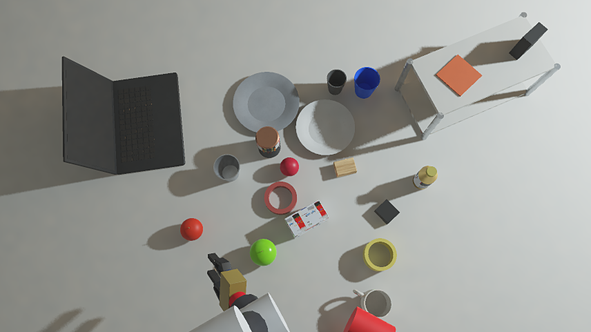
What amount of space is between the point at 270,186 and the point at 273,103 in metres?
0.295

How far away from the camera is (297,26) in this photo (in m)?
1.656

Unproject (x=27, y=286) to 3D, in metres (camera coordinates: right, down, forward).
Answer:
(-0.834, 0.373, 1.424)

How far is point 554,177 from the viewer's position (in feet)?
4.911

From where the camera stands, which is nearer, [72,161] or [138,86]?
[72,161]

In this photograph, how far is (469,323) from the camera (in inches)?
54.34

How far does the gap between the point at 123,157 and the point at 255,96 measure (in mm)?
484

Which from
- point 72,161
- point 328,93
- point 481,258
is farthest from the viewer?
point 328,93

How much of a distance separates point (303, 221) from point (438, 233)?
1.422 ft

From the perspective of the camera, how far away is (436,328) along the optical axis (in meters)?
1.378

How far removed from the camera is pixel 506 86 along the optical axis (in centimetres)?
137.3

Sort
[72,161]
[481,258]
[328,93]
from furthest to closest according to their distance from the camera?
[328,93] > [481,258] > [72,161]

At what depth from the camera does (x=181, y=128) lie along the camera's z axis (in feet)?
5.075

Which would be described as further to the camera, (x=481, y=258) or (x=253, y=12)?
(x=253, y=12)

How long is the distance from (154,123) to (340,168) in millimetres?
641

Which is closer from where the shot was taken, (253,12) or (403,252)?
(403,252)

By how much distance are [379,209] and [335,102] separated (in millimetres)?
387

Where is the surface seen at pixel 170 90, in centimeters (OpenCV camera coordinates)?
(-42.9, -25.9, 158.2)

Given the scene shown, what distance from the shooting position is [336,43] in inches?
64.39

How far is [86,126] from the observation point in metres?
1.428

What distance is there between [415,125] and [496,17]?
51.6cm

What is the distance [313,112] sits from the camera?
1556 mm

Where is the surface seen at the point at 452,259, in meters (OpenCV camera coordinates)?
(0.487, 0.291, 1.430)
